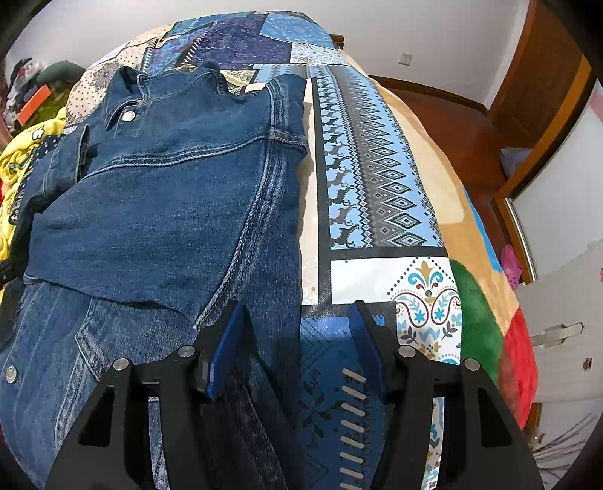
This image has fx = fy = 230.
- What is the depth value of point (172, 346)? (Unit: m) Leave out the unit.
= 0.104
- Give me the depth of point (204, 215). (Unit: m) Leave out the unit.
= 0.128
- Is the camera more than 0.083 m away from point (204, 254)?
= Yes
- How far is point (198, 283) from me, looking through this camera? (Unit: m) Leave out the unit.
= 0.115
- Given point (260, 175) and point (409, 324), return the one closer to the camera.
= point (409, 324)
